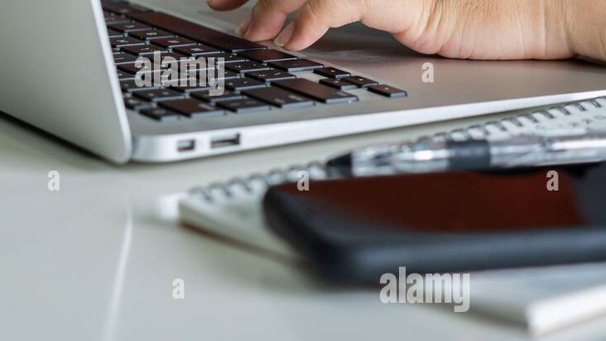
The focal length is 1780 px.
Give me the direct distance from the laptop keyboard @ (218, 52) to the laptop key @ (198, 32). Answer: 47mm
